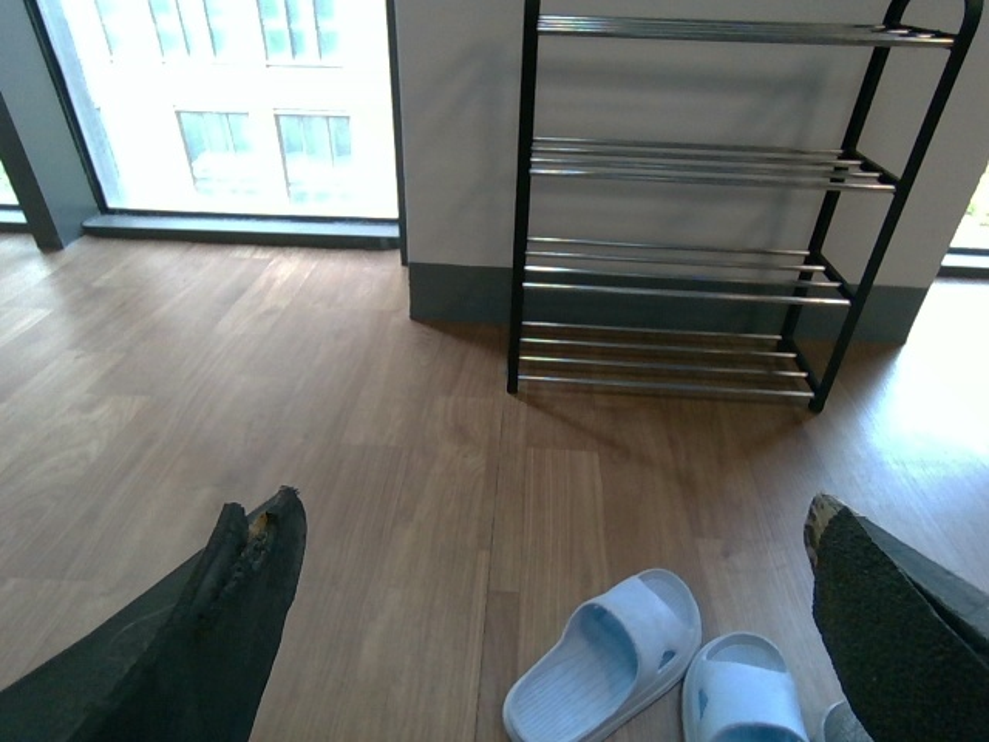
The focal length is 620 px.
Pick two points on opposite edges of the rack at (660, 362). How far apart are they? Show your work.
True span ≈ 49.6 cm
Edge pixels: (516, 188), (903, 205)
Span in pixels = √((903 - 516)² + (205 - 188)²) = 387 px
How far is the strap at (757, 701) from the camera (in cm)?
53.9
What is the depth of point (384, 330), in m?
1.166
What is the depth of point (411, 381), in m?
1.016
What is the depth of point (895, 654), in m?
0.078
